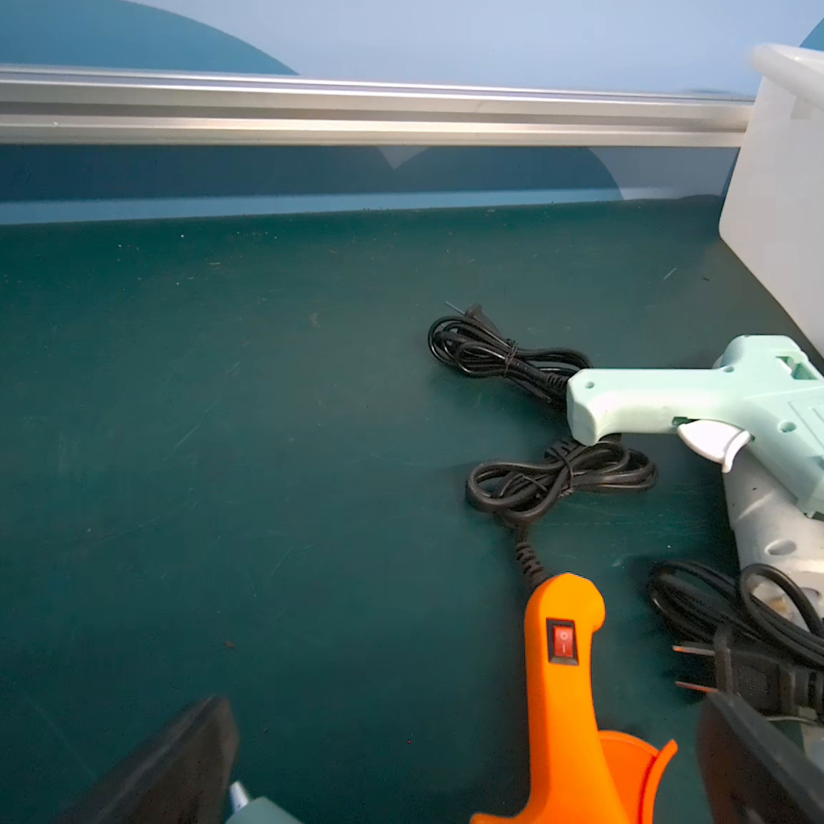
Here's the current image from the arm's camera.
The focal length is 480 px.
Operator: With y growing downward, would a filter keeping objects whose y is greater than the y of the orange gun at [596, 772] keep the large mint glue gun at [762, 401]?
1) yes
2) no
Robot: 2
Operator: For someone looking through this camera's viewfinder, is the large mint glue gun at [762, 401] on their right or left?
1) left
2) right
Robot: 2
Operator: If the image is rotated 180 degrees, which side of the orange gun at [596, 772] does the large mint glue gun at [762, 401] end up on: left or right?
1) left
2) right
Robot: 1
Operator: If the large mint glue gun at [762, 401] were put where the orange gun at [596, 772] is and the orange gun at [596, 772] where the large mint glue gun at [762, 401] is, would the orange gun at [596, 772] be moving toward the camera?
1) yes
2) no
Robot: 2
